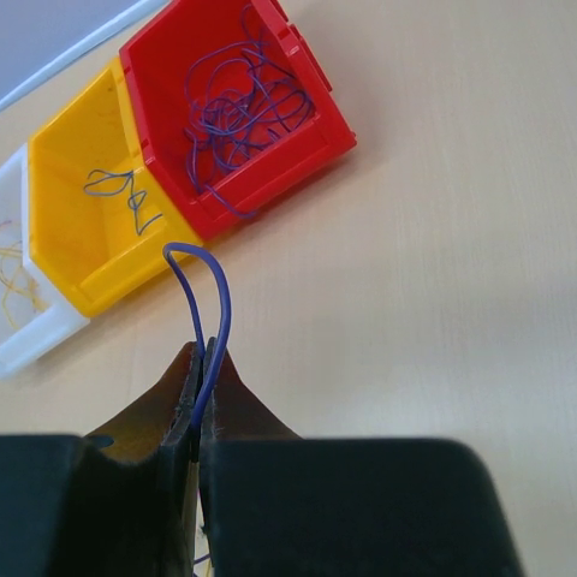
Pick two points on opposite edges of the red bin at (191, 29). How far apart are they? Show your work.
Real size ≈ 12.1 cm
Opposite edges: (143, 153), (306, 45)
Size in the image = √((306 − 143)² + (153 − 45)²) = 196 px
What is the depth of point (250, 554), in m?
0.029
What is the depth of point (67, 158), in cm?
43.9
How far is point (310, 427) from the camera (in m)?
0.275
